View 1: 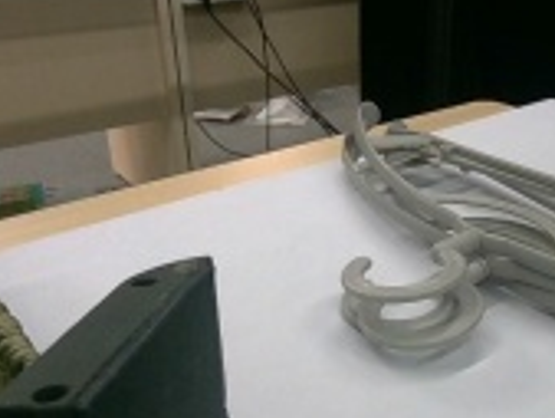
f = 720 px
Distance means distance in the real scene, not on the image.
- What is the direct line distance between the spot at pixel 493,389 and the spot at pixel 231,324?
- roughly 145mm
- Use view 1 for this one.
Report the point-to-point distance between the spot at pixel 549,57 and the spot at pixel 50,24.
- roughly 998mm
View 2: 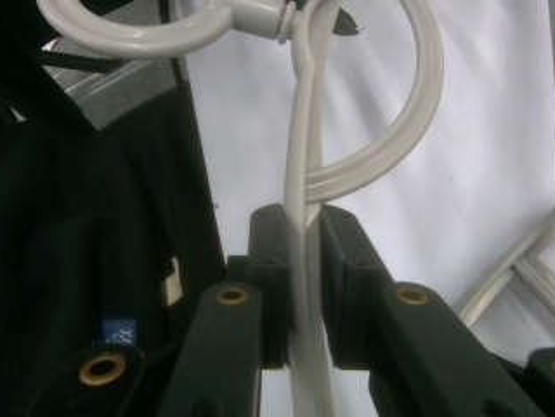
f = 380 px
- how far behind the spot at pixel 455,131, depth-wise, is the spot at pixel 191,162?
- roughly 83mm
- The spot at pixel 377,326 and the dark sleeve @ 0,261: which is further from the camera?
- the dark sleeve @ 0,261
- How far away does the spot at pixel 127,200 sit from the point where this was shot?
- roughly 267mm
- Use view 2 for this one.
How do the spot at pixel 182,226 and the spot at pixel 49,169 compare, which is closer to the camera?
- the spot at pixel 182,226
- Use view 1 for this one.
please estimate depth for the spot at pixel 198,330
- roughly 97mm
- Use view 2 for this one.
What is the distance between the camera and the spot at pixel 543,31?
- roughly 192mm
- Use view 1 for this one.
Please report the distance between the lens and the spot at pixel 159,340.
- roughly 85mm
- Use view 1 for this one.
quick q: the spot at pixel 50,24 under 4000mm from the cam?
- yes
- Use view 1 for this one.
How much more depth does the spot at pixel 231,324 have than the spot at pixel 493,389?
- roughly 73mm
